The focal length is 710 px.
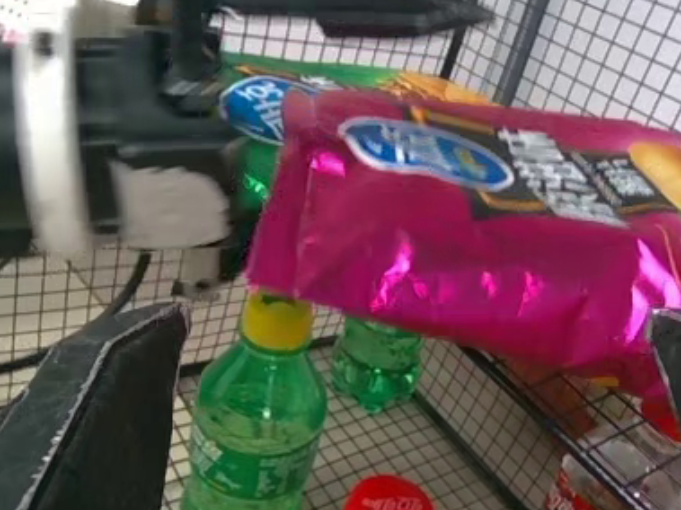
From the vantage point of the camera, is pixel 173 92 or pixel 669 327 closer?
pixel 669 327

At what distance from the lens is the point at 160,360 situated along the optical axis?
0.297ft

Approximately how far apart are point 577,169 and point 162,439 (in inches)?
7.02

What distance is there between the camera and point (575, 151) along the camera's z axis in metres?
0.241

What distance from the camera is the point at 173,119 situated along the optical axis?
17.0cm

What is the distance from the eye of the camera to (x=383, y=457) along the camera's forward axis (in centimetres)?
47.5

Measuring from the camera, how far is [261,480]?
13.75 inches

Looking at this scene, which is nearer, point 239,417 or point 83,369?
point 83,369

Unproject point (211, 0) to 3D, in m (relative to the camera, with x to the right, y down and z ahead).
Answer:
(-0.030, -0.060, 0.166)

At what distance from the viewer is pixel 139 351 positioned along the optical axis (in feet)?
0.276

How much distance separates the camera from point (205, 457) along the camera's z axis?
1.135ft

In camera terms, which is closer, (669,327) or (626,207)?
(669,327)

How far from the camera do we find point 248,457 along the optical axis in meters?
0.339

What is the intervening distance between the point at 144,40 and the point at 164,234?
49 millimetres

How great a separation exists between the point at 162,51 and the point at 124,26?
1.5 centimetres

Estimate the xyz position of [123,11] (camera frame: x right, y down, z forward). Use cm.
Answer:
(-5.6, -6.3, 18.5)
